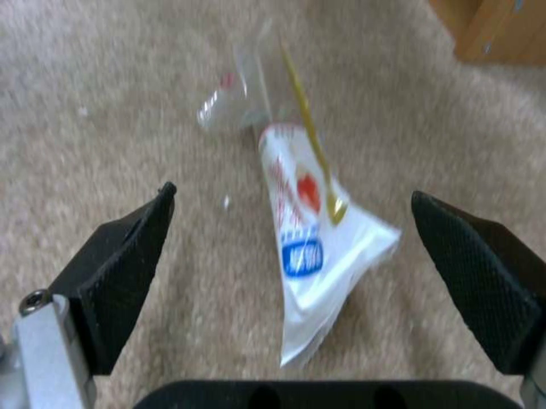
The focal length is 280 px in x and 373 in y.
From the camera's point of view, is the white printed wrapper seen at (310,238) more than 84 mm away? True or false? true
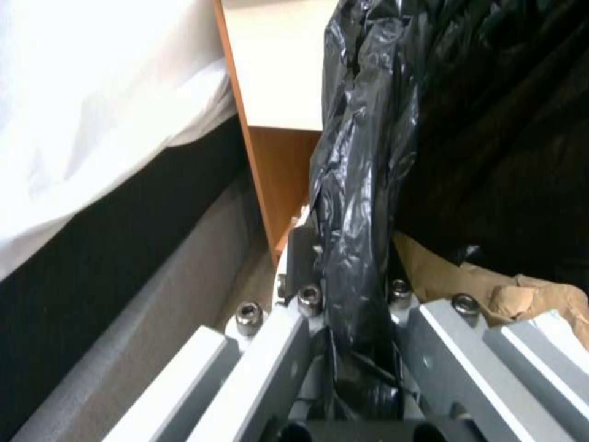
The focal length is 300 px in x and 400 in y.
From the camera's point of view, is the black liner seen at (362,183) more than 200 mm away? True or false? false
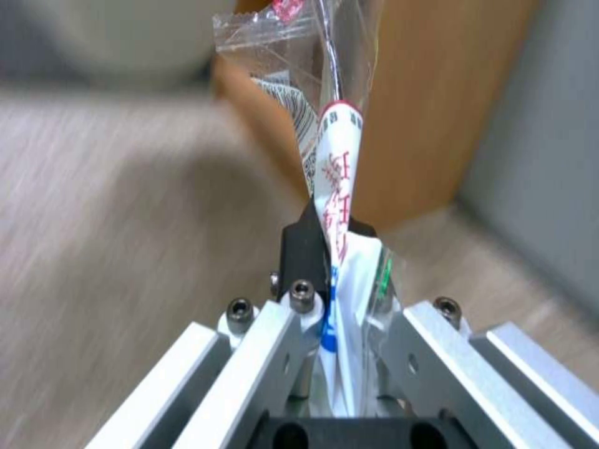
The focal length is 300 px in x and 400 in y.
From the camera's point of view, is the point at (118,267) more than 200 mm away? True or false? true
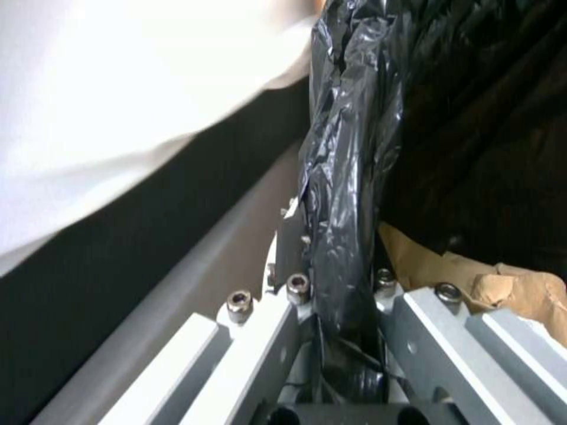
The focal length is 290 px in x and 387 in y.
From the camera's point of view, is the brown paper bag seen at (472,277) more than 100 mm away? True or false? true
